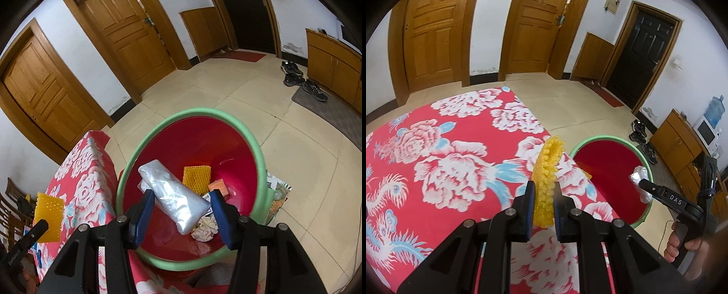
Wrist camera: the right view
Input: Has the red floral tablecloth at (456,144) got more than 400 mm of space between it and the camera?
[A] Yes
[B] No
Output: B
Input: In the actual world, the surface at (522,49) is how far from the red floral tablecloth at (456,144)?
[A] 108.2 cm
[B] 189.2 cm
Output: B
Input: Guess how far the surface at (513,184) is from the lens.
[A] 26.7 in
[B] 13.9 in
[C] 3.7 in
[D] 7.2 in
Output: D
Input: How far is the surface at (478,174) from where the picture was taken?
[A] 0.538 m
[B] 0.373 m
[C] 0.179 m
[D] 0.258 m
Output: C
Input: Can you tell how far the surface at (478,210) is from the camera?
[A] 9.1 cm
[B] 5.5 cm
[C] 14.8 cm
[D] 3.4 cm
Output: C
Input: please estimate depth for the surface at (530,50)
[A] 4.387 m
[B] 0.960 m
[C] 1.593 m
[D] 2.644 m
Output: C
